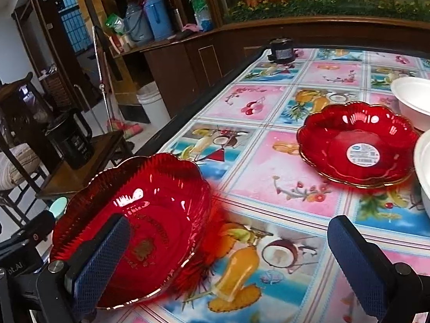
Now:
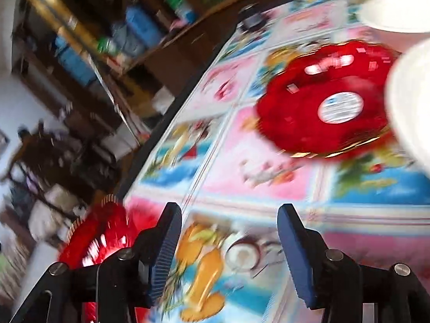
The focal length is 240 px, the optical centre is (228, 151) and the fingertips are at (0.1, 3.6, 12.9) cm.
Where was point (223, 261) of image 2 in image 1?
[259, 258]
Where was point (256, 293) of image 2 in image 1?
[292, 286]
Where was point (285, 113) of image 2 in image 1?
[319, 146]
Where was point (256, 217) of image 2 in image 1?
[291, 224]
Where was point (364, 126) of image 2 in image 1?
[381, 174]
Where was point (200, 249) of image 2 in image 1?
[232, 245]
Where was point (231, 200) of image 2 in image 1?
[265, 206]
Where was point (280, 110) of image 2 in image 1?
[315, 143]
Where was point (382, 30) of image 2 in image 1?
[406, 105]
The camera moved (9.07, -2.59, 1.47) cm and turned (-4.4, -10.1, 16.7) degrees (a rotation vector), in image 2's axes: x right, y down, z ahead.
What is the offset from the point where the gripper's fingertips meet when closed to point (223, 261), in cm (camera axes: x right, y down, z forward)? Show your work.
Match in image 1: (259, 258)
Lens distortion: noticeable, but triangulation still works here
Without the rotation = (259, 258) rotated by (4.4, 10.1, -16.7) degrees = (329, 222)
Shift in x = 329 − 223 = 106 px
Pixels from centre = 329 − 228 = 101 px
Depth = (focal length × move right − pixels from centre × move ahead) ÷ shift = (240 × 9.07 − 101 × 1.47) ÷ 106 = (2176.8 − 148.47) ÷ 106 = 2028.33 ÷ 106 = 19.1 cm
Right of the camera ≈ -0.4 cm
Down from the camera ≈ 9.5 cm
Offset = (right, down, depth) − fingertips = (-0.4, 9.5, 19.1) − (0.1, 3.6, 12.9) = (-0.5, 5.9, 6.2) cm
Would closing now pinch that exact spot? no
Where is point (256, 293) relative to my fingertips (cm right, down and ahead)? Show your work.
Match in image 1: (292, 286)
Lens distortion: too large to triangulate
Depth ≈ 14.9 cm
Right of the camera ≈ 2.0 cm
Down from the camera ≈ 10.1 cm
Offset = (right, down, depth) − fingertips = (2.0, 10.1, 14.9) − (0.1, 3.6, 12.9) = (1.9, 6.5, 2.0) cm
Would closing now pinch that exact spot? no
